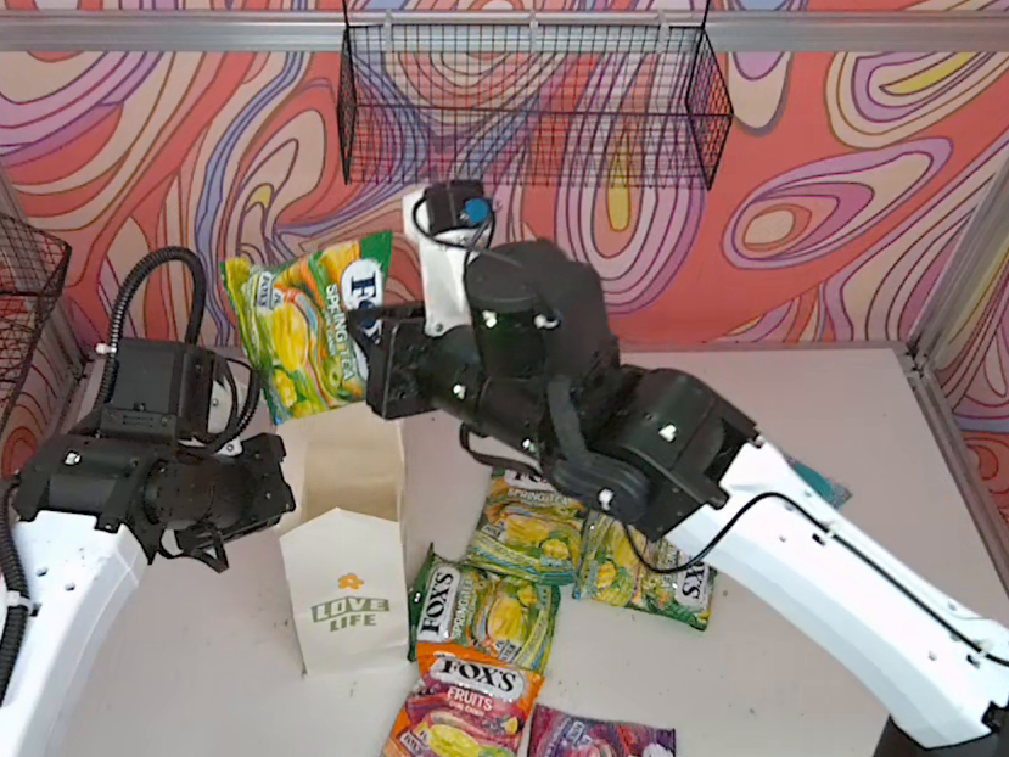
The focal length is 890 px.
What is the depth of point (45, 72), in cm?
96.3
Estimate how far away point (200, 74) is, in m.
0.977
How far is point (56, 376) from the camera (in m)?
1.244
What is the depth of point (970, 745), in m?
0.450
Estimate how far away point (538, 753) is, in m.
0.863
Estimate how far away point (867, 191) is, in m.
1.112
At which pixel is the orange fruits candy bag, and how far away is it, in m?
(458, 729), 0.859 m
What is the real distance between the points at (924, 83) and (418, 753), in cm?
90.3
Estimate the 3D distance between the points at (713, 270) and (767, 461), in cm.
75.8
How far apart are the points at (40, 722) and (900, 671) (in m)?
0.433
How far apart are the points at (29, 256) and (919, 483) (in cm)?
104.9
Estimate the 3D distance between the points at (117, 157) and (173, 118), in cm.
9.1
